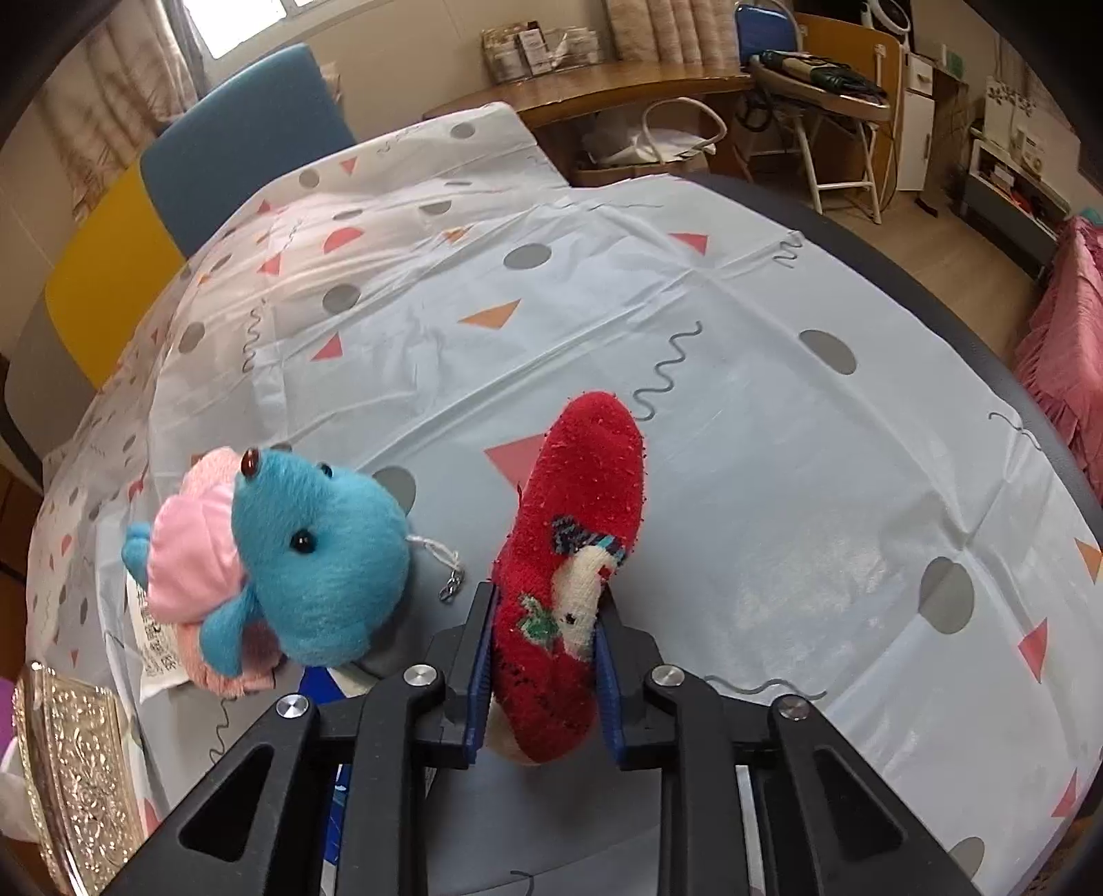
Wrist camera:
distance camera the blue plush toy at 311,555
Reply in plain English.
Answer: In camera coordinates, the blue plush toy at 311,555 has a depth of 11.6 cm.
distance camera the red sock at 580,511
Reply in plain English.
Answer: In camera coordinates, the red sock at 580,511 has a depth of 10.7 cm.
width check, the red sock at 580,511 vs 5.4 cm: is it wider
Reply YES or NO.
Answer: NO.
